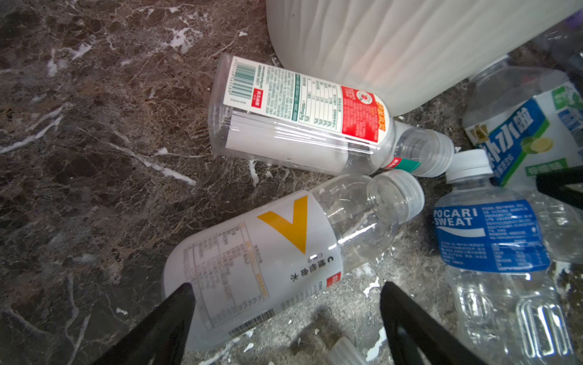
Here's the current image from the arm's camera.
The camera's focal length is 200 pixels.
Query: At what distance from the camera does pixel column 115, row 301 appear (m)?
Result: The estimated depth of pixel column 115, row 301 from the camera is 0.164 m.
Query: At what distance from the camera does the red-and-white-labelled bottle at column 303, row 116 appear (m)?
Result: The estimated depth of the red-and-white-labelled bottle at column 303, row 116 from the camera is 0.136 m.
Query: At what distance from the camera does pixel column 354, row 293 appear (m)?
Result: The estimated depth of pixel column 354, row 293 from the camera is 0.185 m.
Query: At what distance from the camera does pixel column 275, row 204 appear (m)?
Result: The estimated depth of pixel column 275, row 204 from the camera is 0.141 m.
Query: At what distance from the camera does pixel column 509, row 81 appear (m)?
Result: The estimated depth of pixel column 509, row 81 from the camera is 0.185 m.
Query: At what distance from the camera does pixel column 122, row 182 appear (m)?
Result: The estimated depth of pixel column 122, row 182 from the camera is 0.181 m.
